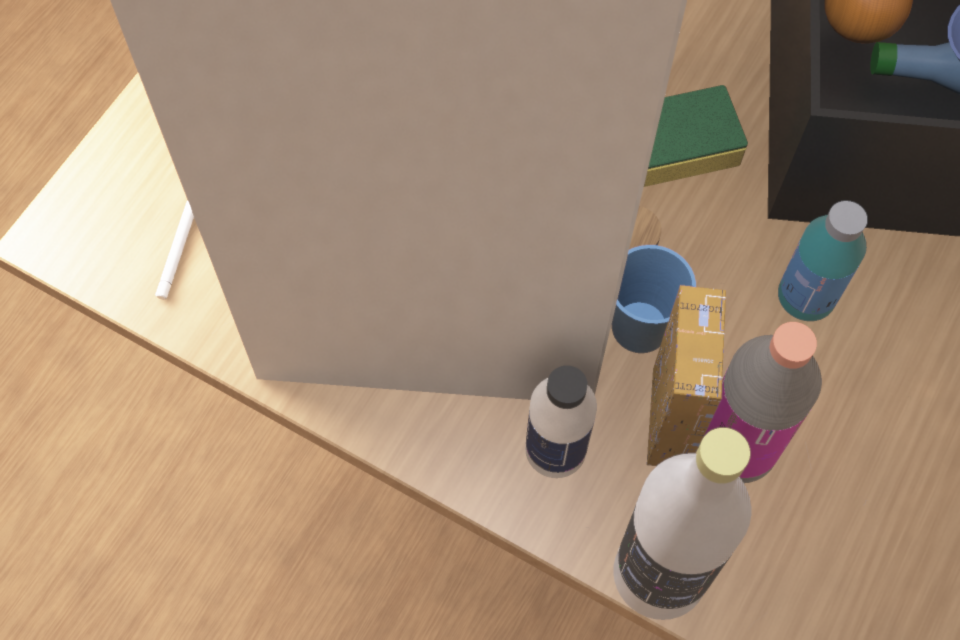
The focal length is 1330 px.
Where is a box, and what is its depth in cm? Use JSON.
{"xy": [687, 374], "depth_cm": 97.3}
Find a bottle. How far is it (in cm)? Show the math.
Location: (684, 527)
Opposite edges: (637, 502), (739, 543)
Size in the image = sqrt((739 - 637)^2 + (543 - 502)^2) = 110 px
True size ≈ 7.3 cm
Distance from the camera = focal length * true size / size in the image = 1330 * 7.3 / 110 = 88.3 cm
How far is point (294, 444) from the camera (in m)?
1.756
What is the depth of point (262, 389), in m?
1.143
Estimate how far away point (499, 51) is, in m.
0.694
